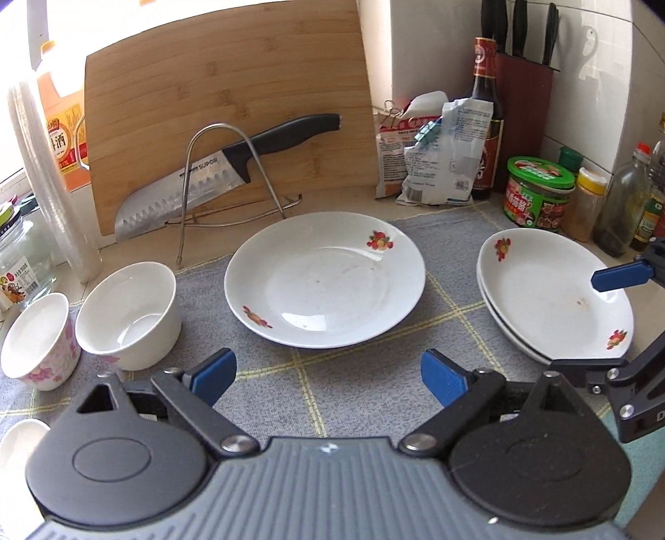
what is distance of the plain white bowl located at (129, 315) to the camera
Answer in mm.
Answer: 264mm
Figure out whether the surface at (301, 92) or the surface at (401, 417) is nearer the camera.
Answer: the surface at (401, 417)
Tell me the distance between the surface at (401, 417) and the plain white bowl located at (129, 315). Answer in mm.
Answer: 266mm
